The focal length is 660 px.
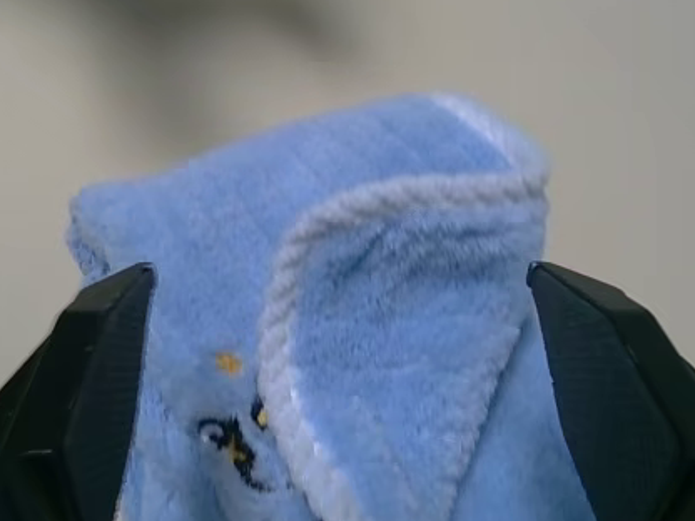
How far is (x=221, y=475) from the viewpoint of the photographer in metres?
0.15

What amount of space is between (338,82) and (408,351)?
5.78 inches

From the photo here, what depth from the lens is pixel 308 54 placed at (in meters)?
0.27

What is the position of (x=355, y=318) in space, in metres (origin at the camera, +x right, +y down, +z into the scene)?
(0.001, 0.013, 0.151)

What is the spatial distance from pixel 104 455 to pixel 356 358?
0.07m

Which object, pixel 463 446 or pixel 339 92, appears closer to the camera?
pixel 463 446

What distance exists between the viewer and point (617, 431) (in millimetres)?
94

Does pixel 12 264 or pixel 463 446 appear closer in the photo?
pixel 463 446

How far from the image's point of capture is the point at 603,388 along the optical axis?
9.9 cm

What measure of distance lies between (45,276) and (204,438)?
91mm

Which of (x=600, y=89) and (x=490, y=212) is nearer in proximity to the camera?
(x=490, y=212)

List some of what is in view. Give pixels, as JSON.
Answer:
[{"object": "cloth", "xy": [363, 281]}]

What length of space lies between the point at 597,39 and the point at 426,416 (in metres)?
0.20

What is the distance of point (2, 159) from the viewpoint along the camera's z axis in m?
0.22

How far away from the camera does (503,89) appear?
0.859 ft

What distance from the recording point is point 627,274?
227mm

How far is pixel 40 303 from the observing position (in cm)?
19.9

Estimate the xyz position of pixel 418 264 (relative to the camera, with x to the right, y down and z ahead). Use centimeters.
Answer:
(1.5, 0.1, 14.7)
